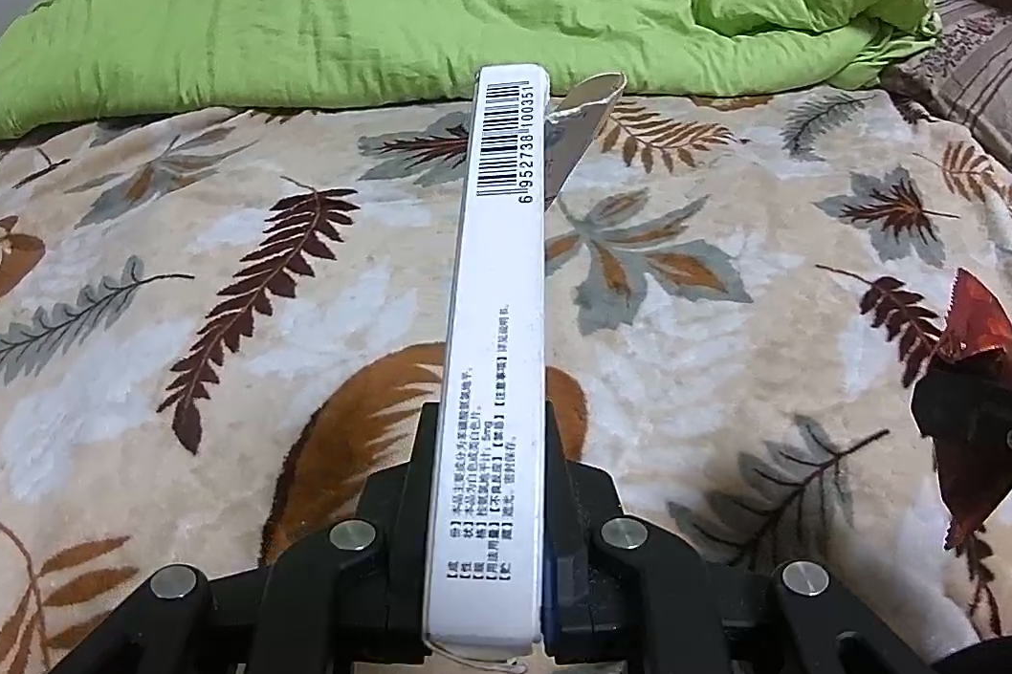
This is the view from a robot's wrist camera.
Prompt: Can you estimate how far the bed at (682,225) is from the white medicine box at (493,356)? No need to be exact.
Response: about 32 centimeters

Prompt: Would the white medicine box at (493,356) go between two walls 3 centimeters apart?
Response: yes

